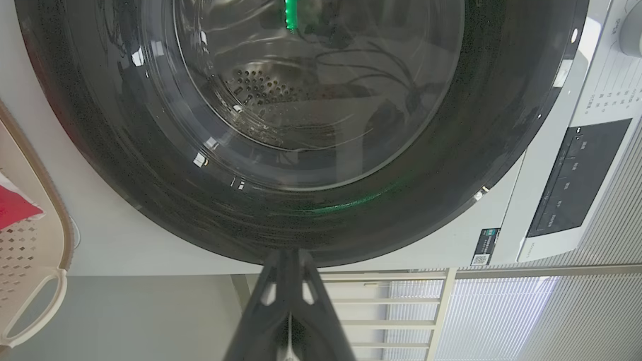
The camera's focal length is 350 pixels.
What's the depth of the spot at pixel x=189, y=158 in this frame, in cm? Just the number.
44.2
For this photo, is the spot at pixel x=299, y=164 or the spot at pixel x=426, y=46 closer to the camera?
spot at pixel x=426, y=46
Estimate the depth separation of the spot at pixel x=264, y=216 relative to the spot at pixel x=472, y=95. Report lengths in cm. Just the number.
7.6
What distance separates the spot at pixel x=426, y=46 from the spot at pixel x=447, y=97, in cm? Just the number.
6.0
